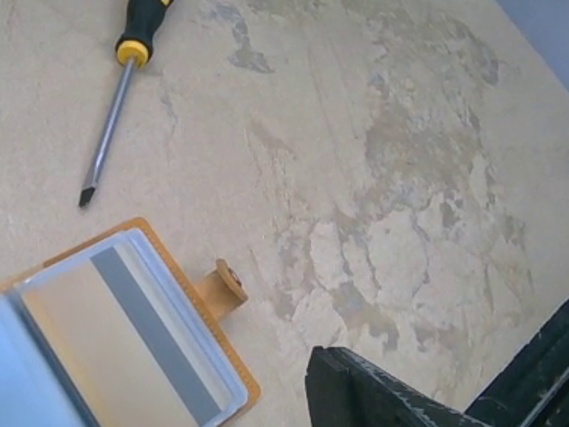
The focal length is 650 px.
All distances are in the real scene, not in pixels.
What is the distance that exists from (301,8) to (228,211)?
20.4 centimetres

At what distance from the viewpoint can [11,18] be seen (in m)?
0.330

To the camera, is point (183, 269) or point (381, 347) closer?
point (183, 269)

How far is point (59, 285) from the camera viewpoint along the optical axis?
0.256 m

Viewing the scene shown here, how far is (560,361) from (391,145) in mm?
179

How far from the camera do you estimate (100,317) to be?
0.260 meters

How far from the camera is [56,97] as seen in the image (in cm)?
32.2

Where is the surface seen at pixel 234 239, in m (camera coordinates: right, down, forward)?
(-0.027, 0.014, 0.345)

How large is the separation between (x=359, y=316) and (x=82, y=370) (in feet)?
0.569

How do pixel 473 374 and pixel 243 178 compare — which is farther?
pixel 473 374

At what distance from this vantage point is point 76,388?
24.1 cm

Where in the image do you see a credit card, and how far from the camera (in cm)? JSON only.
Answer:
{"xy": [127, 361], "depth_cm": 25.7}

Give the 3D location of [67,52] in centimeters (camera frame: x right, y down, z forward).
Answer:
(-11.7, -8.7, 34.0)

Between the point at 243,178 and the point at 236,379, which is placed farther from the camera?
the point at 243,178

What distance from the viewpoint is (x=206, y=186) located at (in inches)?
13.83

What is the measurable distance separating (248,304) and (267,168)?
0.092m

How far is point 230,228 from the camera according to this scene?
34.7 centimetres

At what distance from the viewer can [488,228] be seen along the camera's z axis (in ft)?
1.587
